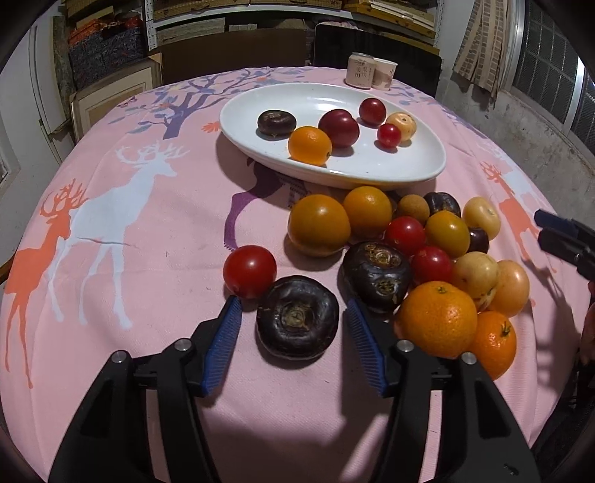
Input: How wide is the dark purple fruit at (298, 328), for grasping purposes?
Output: roughly 0.039 meters
Input: Is the red plum at (338, 128) or the dark purple fruit at (298, 328) the nearer one?
Output: the dark purple fruit
Input: Which has the larger distance to the camera, the red tomato at (249, 271) or the white oval plate at (417, 167)?
Output: the white oval plate
